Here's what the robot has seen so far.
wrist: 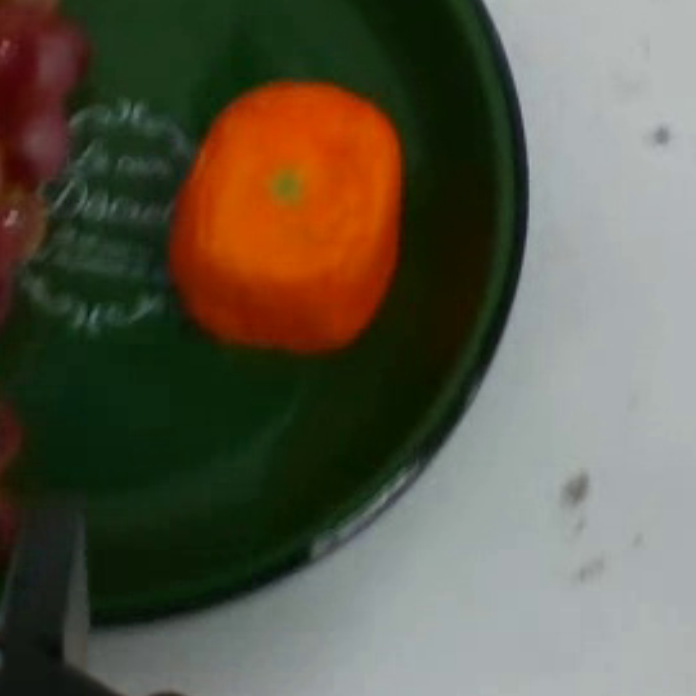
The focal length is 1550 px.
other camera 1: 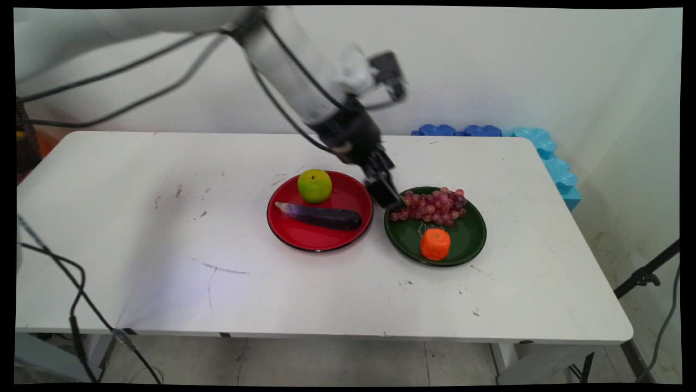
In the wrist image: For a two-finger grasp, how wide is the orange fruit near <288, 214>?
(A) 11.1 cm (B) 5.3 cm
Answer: B
